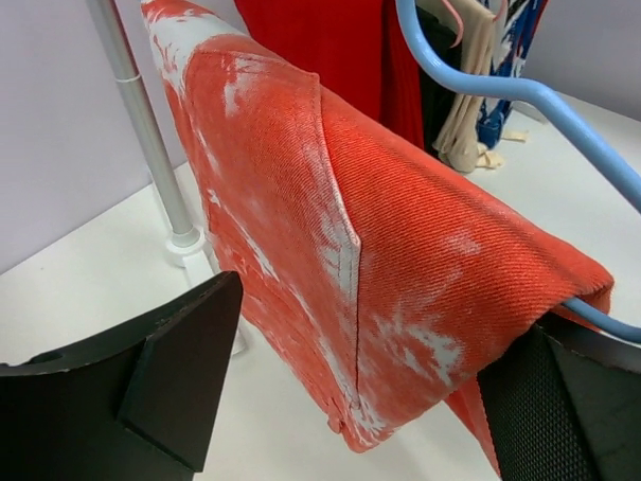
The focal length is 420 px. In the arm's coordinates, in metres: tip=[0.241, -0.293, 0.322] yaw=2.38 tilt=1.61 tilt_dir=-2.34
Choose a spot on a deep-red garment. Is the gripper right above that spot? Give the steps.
Deep-red garment: pixel (331, 22)
Where the gripper would land: (347, 280)
Gap right in the image ≈ -0.024 m
Gap up in the image ≈ 0.345 m
Image right, in the arm's axes = (cos(yaw), sin(yaw)) = (cos(2.38), sin(2.38)) = (-0.724, 0.690)
Image up, in the arm's axes = (-sin(yaw), cos(yaw)) = (-0.690, -0.724)
Move = gap right · image right + gap up · image up = -0.024 · (-0.724, 0.690) + 0.345 · (-0.690, -0.724) = (-0.221, -0.266) m
Goal = tip + move = (0.241, -0.293) + (-0.221, -0.266) = (0.020, -0.559) m
Distance to move = √((-0.221)² + (-0.266)²) = 0.346 m
Lined up (within 0.02 m)? 0.346 ≥ 0.02, so no
